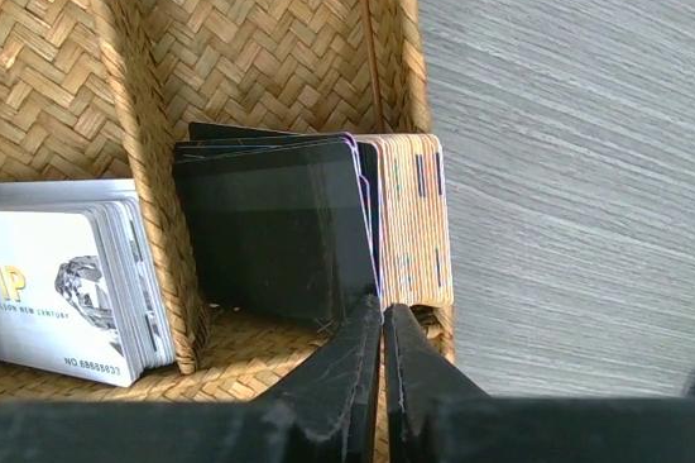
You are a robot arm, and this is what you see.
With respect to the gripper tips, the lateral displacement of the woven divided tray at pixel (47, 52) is 12 cm left.
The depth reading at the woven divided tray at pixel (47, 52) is 19 cm.
